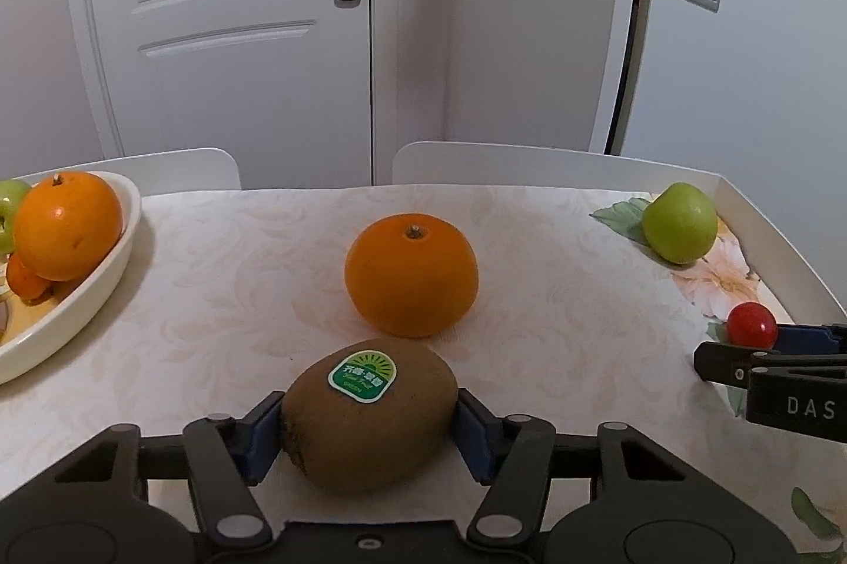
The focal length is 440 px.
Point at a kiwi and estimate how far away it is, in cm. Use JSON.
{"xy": [371, 411], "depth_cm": 12.0}
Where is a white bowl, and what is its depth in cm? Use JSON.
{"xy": [47, 334], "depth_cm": 15.6}
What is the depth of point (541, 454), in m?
0.083
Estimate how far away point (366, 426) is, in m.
0.118
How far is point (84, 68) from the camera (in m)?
0.912
